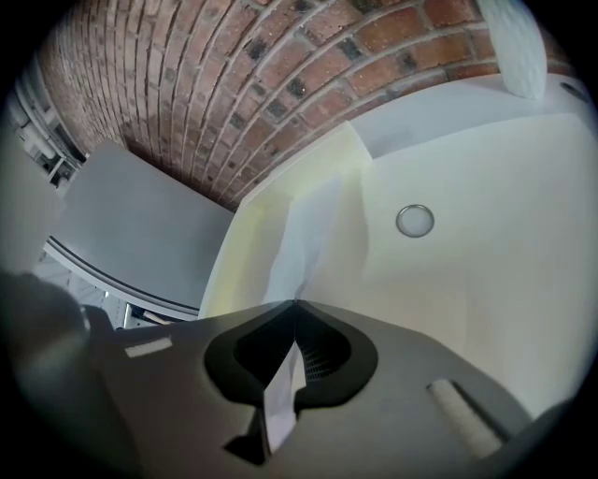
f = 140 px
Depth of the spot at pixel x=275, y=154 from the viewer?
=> It's 0.373 metres away.
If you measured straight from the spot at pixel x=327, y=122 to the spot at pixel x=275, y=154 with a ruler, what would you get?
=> About 0.177 metres, straight-line.
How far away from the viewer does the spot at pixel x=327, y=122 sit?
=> Maybe 0.252 metres.
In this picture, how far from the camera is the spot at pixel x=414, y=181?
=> Close to 0.101 metres.
